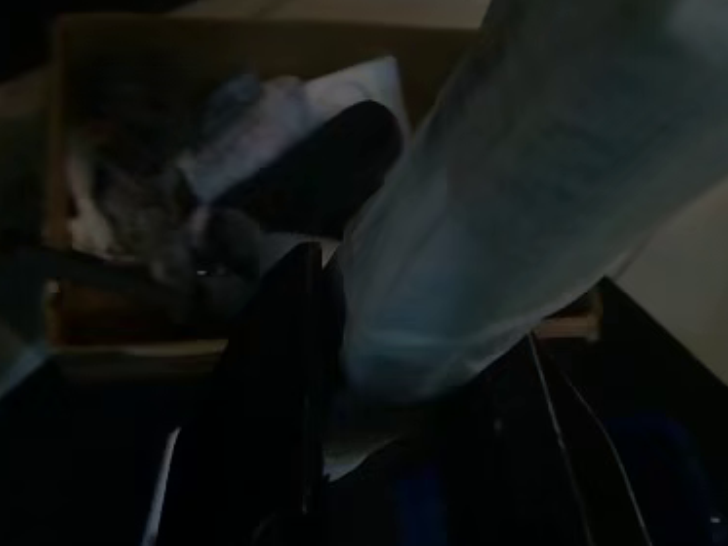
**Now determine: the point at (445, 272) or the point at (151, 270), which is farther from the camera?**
The point at (151, 270)

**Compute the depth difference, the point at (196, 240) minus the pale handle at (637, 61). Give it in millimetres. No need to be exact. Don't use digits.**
Four hundred eighty-eight millimetres

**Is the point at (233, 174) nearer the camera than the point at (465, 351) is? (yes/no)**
No

